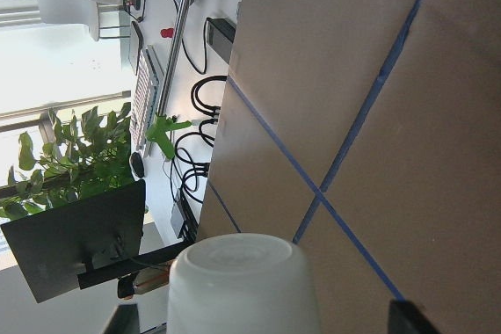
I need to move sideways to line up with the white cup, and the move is 0.3 in to the left.
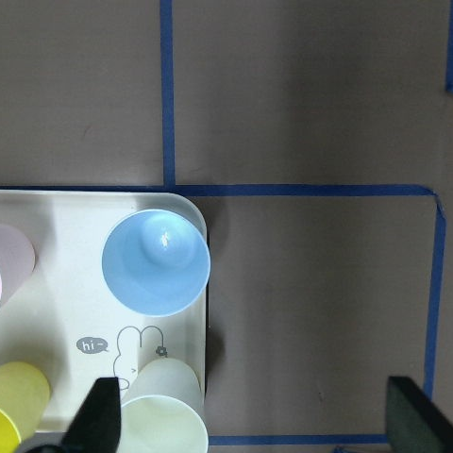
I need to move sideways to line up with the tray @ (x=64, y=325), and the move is 6.2 in to the left.
